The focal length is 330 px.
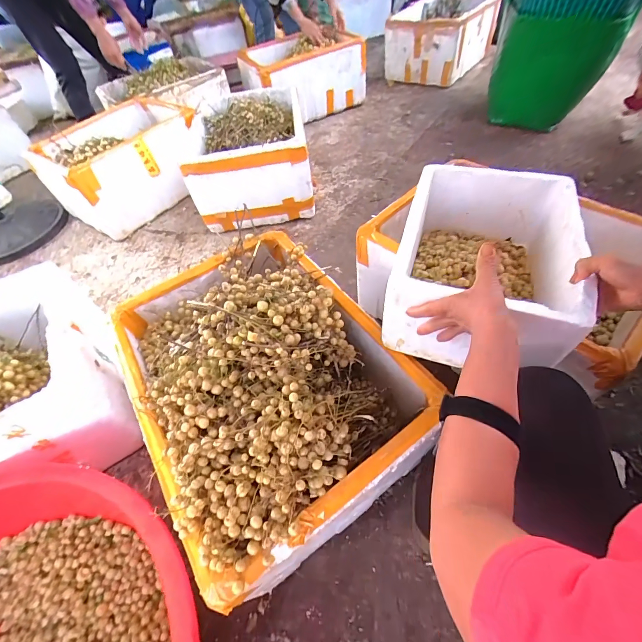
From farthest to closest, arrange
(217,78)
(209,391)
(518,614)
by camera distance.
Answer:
(217,78) > (209,391) > (518,614)

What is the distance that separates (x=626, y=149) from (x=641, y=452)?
50.29 inches

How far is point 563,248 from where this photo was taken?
20.55 inches

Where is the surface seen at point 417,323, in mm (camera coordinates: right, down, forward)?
(145, 3, 496)

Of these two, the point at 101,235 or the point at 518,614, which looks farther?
the point at 101,235

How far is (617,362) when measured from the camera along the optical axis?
0.542 meters

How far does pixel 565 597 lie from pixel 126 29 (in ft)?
7.905

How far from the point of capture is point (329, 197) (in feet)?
4.526

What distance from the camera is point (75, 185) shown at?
3.720 ft

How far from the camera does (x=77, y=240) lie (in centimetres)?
134.5

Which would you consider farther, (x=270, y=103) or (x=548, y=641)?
(x=270, y=103)

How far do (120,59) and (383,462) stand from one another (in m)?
1.955

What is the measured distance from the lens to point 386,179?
139.4cm

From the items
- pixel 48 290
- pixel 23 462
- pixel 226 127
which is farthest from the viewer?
pixel 226 127

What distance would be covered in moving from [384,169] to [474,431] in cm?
137.7

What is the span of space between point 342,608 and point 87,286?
1242mm

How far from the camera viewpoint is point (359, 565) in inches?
25.25

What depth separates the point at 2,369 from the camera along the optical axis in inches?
26.38

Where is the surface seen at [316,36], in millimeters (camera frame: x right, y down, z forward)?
(-25, -1503, 1741)

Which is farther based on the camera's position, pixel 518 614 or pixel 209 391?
pixel 209 391

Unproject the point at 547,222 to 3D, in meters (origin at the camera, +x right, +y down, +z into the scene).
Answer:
(0.401, -0.175, 0.586)

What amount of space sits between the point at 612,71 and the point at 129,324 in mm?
2037

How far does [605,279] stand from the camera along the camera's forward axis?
0.424m
